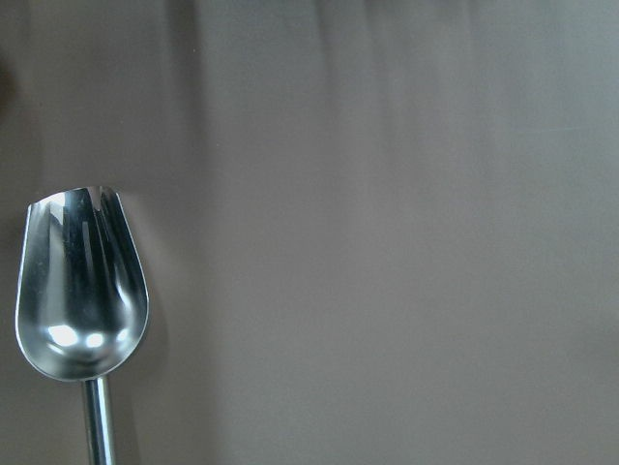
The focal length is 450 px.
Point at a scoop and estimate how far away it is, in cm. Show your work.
Pixel: (82, 296)
Endpoints: (14, 318), (145, 330)
Apparent size = √((145 − 14)² + (330 − 318)²) = 132 px
Real size ≈ 9.7 cm
Depth = focal length × real size / apparent size = 450 × 9.7 / 132 = 33.1 cm
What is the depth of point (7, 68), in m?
0.366
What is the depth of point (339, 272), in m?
0.376
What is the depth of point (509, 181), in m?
0.381
